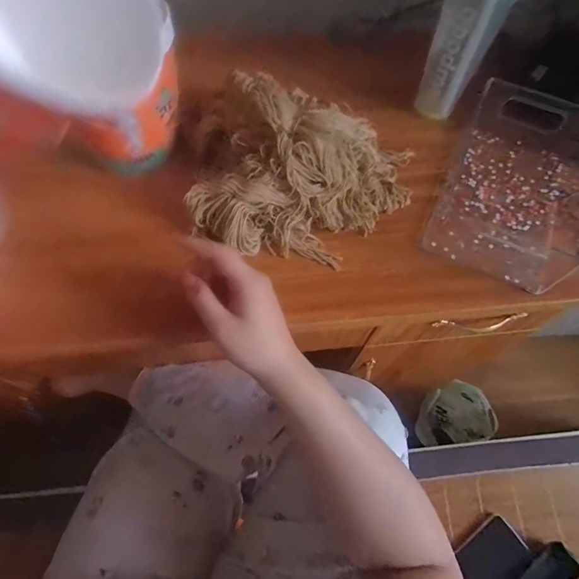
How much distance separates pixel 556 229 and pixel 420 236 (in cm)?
17.8

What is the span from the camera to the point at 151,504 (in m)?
0.457

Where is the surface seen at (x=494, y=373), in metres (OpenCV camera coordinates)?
(0.755, 0.309, 1.376)

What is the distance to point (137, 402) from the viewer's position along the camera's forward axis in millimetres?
523

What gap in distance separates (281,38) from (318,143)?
16.19 inches

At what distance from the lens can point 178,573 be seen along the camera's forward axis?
0.423 m

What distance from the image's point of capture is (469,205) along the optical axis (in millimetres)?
477

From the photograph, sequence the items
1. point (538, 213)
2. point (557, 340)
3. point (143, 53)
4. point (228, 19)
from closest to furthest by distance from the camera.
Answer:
1. point (143, 53)
2. point (538, 213)
3. point (228, 19)
4. point (557, 340)

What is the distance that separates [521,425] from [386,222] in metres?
1.023

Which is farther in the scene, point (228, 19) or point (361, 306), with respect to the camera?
point (228, 19)

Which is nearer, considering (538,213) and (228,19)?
(538,213)

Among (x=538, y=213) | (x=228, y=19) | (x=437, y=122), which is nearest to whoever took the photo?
(x=538, y=213)

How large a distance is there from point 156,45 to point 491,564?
2.891ft

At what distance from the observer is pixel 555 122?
19.75 inches

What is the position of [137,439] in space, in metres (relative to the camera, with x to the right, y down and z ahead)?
(-0.203, 0.201, 0.499)

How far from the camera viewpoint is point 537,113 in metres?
0.509

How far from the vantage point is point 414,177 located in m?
0.507

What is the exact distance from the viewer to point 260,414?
1.474 ft

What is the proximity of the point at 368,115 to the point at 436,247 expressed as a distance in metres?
0.245

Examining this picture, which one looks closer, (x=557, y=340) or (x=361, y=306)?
(x=361, y=306)

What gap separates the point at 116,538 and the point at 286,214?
0.428 m

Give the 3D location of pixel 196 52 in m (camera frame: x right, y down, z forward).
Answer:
(-0.170, -0.433, 0.685)

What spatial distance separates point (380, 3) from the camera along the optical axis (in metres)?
0.658
